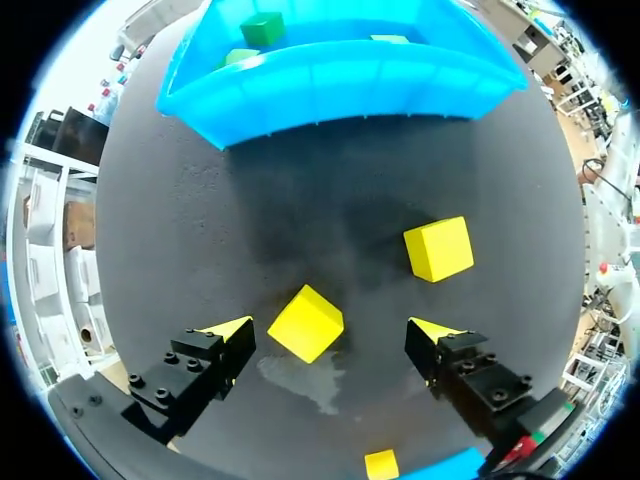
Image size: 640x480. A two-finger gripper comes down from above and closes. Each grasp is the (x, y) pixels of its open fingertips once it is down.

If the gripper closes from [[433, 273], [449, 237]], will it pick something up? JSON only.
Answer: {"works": false, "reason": "too_narrow"}

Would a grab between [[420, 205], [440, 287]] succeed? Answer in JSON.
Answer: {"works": true}

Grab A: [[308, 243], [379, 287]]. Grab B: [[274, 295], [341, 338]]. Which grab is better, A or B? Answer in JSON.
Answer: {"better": "B", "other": "misses"}

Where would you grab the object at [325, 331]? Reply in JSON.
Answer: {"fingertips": [[275, 290], [340, 341]]}

